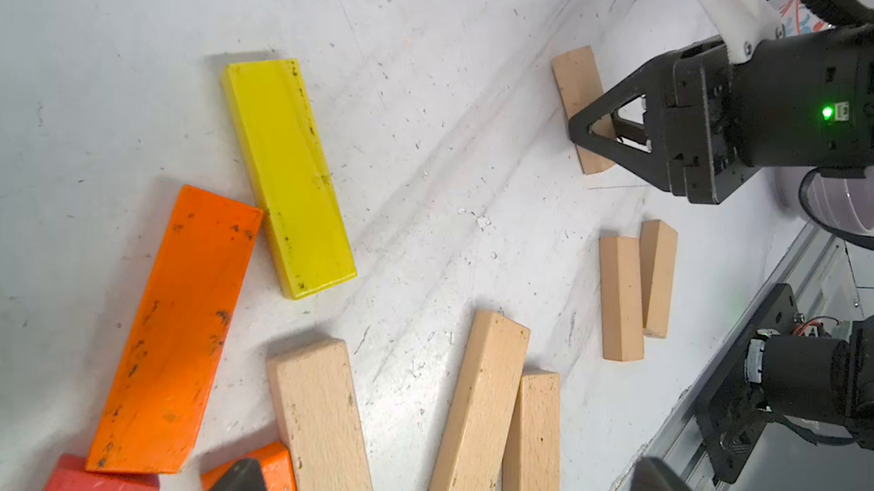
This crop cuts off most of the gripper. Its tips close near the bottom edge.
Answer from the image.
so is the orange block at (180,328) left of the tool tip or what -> yes
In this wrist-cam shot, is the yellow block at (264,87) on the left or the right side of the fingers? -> left
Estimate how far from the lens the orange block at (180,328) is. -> 6.3 inches
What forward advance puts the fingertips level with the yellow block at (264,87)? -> 4.8 inches
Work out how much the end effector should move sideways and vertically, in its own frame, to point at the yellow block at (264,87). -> left 2.7 inches, up 1.8 inches
